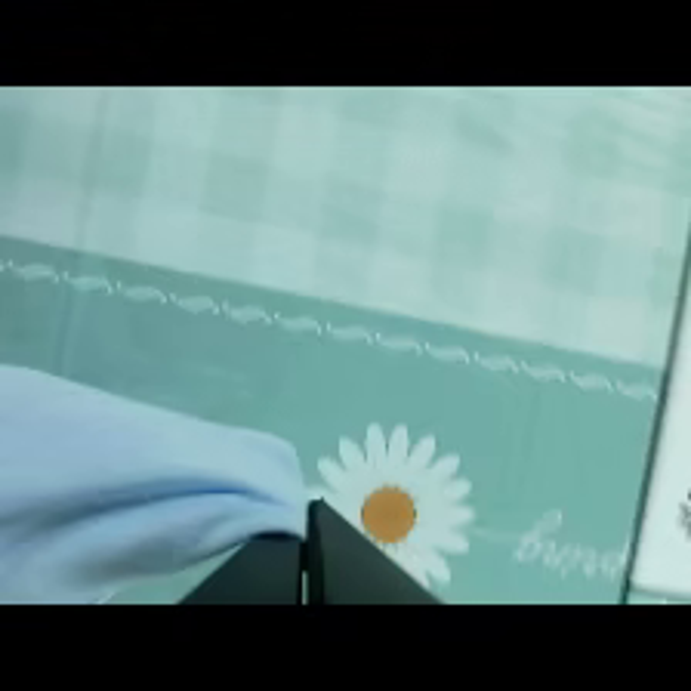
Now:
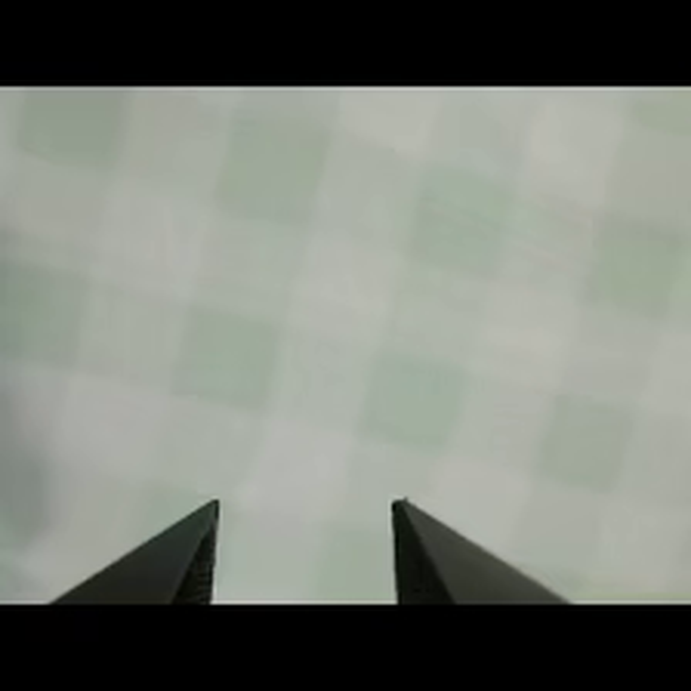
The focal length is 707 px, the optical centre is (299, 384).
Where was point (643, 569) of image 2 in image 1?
[526, 205]
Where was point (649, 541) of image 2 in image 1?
[528, 185]
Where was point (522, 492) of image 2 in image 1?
[441, 153]
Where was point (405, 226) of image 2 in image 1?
out of view
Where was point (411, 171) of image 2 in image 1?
out of view
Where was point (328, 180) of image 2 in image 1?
out of view
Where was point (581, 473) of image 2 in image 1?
[478, 139]
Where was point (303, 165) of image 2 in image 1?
out of view
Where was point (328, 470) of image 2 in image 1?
[315, 142]
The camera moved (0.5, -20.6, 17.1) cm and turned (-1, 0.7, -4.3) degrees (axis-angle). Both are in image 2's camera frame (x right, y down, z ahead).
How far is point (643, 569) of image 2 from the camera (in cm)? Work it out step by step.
Match in image 1: (526, 205)
Lens distortion: small
Without the rotation = (526, 205) rotated by (1, -0.7, 4.3) degrees = (531, 210)
Shift in y = 210 - 569 = -359 px
Pixels from centre = 210 - 384 = -174 px
Depth = (focal length * move down - pixels from centre * move ahead) / shift = (707 * (-20.6) - (-174) * 17.1) / (-359) = (-14564.2 - (-2975.4)) / (-359) = -11588.8 / (-359) = 32.3 cm
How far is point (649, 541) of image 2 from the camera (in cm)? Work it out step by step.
Match in image 1: (528, 185)
Lens distortion: small
Without the rotation = (528, 185) rotated by (1, -0.7, 4.3) degrees = (534, 190)
Shift in y = 190 - 541 = -351 px
Pixels from centre = 190 - 384 = -194 px
Depth = (focal length * move down - pixels from centre * move ahead) / shift = (707 * (-20.6) - (-194) * 17.1) / (-351) = (-14564.2 - (-3317.4)) / (-351) = -11246.8 / (-351) = 32.0 cm
